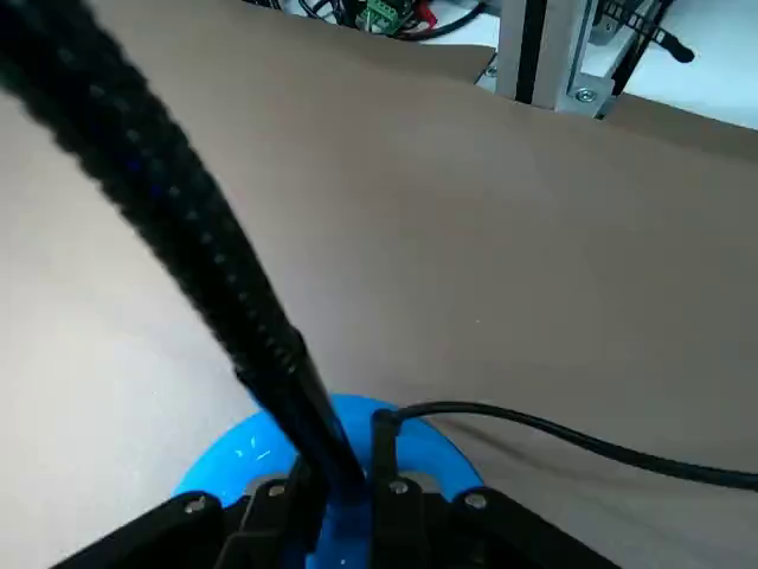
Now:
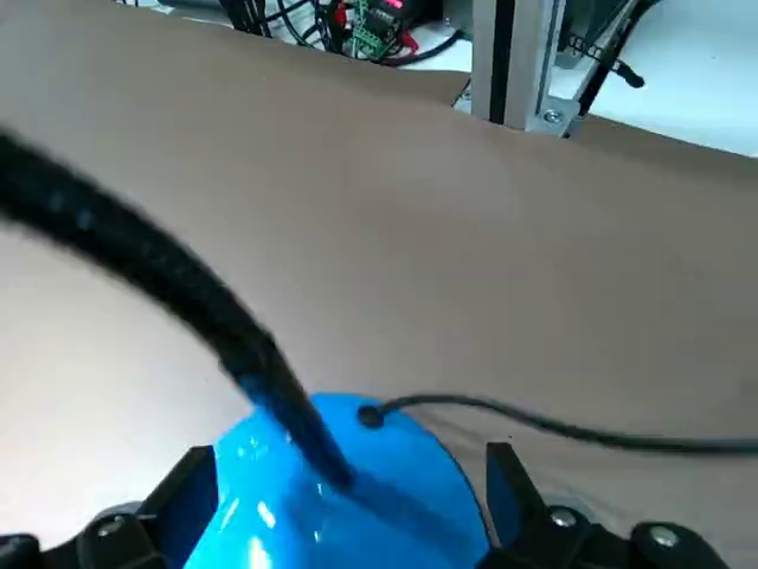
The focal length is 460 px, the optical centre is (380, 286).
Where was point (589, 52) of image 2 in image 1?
[629, 22]
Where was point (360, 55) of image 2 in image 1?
[375, 28]
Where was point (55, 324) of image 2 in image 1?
[50, 315]
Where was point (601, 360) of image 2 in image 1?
[639, 366]
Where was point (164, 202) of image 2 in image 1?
hidden
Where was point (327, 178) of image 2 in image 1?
[339, 161]
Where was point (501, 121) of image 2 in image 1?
[529, 100]
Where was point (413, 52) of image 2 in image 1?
[432, 27]
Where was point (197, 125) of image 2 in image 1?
[201, 103]
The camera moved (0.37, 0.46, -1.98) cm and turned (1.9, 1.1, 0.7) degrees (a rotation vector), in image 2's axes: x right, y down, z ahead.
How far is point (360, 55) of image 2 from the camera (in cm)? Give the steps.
Same point in image 1: (375, 28)
Lens distortion: small
With the camera's turn undone = (375, 28) rotated by (-1.9, -1.1, -0.7) degrees = (363, 48)
Parallax in y = 48 - 55 = -7 px, too small to triangulate
Estimated depth ≈ 38.8 cm
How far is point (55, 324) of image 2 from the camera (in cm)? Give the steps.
Same point in image 1: (50, 315)
Lens distortion: small
With the camera's turn undone = (50, 315) rotated by (-1.9, -1.1, -0.7) degrees = (36, 335)
Parallax in x = 36 - 55 = -19 px
Pixels from centre = 36 - 380 = -344 px
Depth = (focal length * move right - pixels from centre * move ahead) / parallax = (460 * 0.37 - (-344) * (-1.98)) / (-19) = (170.2 - 681.12) / (-19) = -510.92 / (-19) = 26.9 cm
